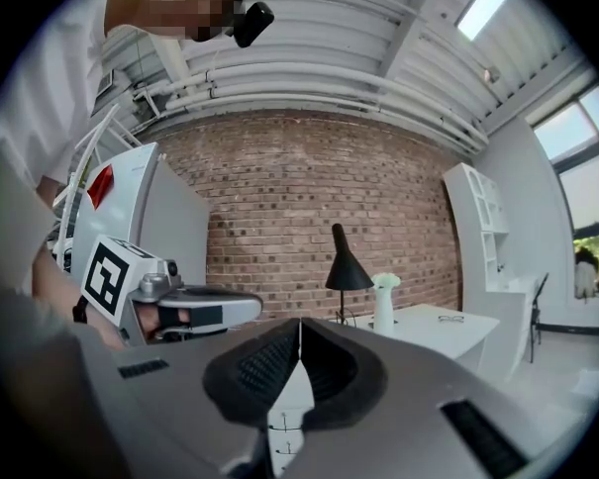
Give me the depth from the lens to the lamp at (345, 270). 0.418 meters or so.
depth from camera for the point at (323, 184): 1.044 meters, roughly.
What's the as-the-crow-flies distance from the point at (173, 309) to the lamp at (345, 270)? My estimate is 0.399 meters.
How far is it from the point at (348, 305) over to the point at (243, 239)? It's about 0.811 meters.
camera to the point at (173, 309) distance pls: Roughly 0.105 meters.
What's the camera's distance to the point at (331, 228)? Approximately 0.991 meters.
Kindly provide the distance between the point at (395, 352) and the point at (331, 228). That's roughly 0.963 meters.
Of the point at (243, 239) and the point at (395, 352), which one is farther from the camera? The point at (243, 239).
